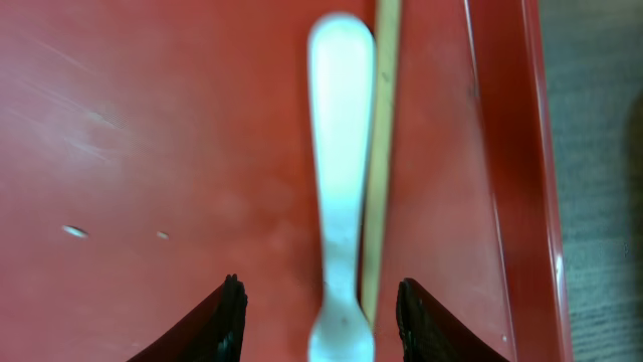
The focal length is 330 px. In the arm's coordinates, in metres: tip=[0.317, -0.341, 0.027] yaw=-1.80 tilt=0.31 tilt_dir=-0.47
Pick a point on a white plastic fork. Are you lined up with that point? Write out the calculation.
White plastic fork: at (340, 201)
Where the gripper would land: (313, 253)
Error right in the picture ≈ 0.009 m
Error up in the picture ≈ 0.023 m
Picture right, in the arm's axes = (cos(yaw), sin(yaw)) = (cos(-1.80), sin(-1.80)) = (-0.227, -0.974)
Picture up, in the arm's axes = (-sin(yaw), cos(yaw)) = (0.974, -0.227)
Move = error right × picture right + error up × picture up = 0.009 × (-0.227, -0.974) + 0.023 × (0.974, -0.227) = (0.020, -0.014) m
Target = tip + move = (0.317, -0.341) + (0.020, -0.014) = (0.337, -0.355) m
Length of the move = √(0.020² + (-0.014)²) = 0.024 m
Lined up (within 0.02 m)? 0.024 ≥ 0.02, so no
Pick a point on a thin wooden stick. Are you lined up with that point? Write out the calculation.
Thin wooden stick: at (380, 172)
Where the gripper would land: (313, 253)
Error right in the picture ≈ 0.024 m
Error up in the picture ≈ 0.033 m
Picture right, in the arm's axes = (cos(yaw), sin(yaw)) = (cos(-1.80), sin(-1.80)) = (-0.227, -0.974)
Picture up, in the arm's axes = (-sin(yaw), cos(yaw)) = (0.974, -0.227)
Move = error right × picture right + error up × picture up = 0.024 × (-0.227, -0.974) + 0.033 × (0.974, -0.227) = (0.027, -0.031) m
Target = tip + move = (0.317, -0.341) + (0.027, -0.031) = (0.344, -0.372) m
Length of the move = √(0.027² + (-0.031)²) = 0.041 m
Lined up (within 0.02 m)? 0.041 ≥ 0.02, so no
